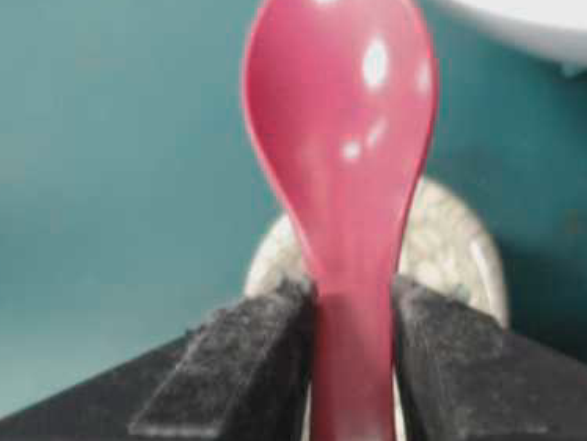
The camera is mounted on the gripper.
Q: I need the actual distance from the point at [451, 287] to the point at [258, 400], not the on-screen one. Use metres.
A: I get 0.133 m.
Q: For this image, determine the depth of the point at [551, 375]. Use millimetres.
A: Roughly 100 mm from the viewpoint.
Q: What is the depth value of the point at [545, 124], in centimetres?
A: The camera is 27.1 cm from the point at [545, 124].
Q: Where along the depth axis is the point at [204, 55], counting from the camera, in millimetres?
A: I'd say 318 mm.
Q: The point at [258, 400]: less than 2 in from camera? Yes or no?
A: No.
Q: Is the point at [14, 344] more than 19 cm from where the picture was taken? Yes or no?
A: Yes.
